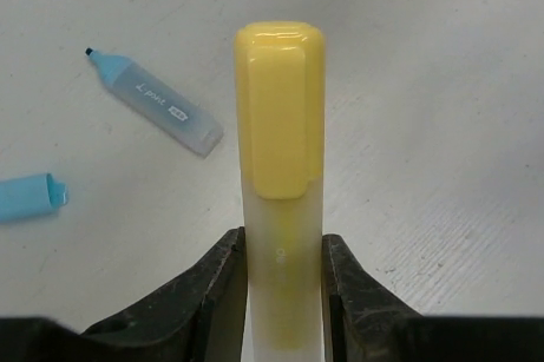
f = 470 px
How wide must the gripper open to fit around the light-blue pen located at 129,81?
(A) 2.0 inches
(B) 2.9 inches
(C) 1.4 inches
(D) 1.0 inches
D
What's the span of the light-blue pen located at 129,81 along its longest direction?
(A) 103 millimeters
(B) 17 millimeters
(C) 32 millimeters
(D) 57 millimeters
A
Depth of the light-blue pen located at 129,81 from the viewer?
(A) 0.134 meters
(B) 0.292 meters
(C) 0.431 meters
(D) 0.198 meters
B
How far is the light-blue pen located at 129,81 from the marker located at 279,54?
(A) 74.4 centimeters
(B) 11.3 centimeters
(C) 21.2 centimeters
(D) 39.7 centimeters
C
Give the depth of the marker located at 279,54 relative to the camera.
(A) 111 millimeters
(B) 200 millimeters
A
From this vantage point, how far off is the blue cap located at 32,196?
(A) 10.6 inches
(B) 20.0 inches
A
